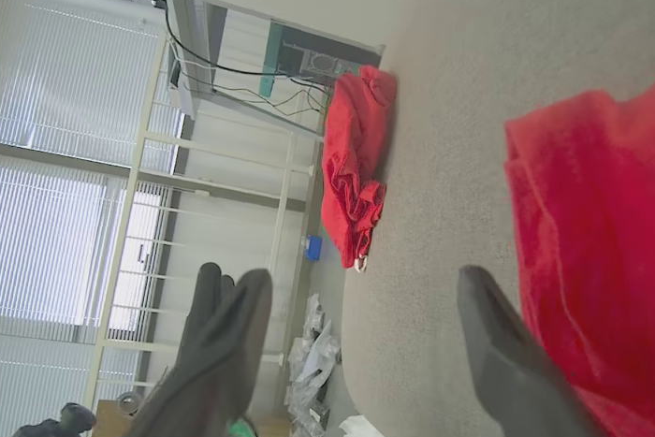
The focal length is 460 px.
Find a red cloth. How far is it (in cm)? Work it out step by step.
Location: (363, 97)
Edges: (322, 162), (374, 168)
Size in pixels = √((374 − 322)² + (168 − 162)²) = 52 px
Real size ≈ 4.8 cm
Depth = focal length × real size ÷ size in pixels = 460 × 4.8 ÷ 52 = 42.5 cm
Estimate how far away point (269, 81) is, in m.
1.52
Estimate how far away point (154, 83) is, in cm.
222.1
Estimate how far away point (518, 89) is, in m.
0.22
